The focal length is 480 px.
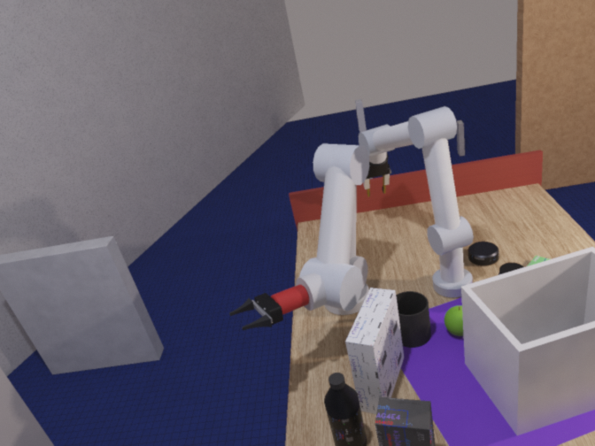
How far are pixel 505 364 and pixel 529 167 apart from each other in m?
1.032

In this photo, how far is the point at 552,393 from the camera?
2.902ft

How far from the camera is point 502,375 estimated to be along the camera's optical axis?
35.86 inches

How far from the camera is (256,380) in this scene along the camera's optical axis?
7.040 ft

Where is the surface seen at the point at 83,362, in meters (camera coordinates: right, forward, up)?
(-1.059, 2.415, -0.691)

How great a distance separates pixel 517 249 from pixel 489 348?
0.583m

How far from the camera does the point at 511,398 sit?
35.43 inches

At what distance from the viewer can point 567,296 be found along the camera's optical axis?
104.9cm

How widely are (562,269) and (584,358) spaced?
214 millimetres

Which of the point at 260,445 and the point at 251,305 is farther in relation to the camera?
the point at 260,445

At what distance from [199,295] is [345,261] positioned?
6.157 feet

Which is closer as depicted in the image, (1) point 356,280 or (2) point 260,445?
(1) point 356,280

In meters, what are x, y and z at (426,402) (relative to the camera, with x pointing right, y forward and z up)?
(0.230, 0.860, -0.320)

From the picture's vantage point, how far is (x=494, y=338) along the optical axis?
0.900 m

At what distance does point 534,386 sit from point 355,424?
13.09 inches

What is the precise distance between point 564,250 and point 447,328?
485mm

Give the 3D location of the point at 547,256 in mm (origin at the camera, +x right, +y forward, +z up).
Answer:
(711, 1366, -94)

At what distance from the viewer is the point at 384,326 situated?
98.9 cm

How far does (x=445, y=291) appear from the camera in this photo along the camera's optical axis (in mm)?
1290

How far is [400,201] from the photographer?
178.0 cm
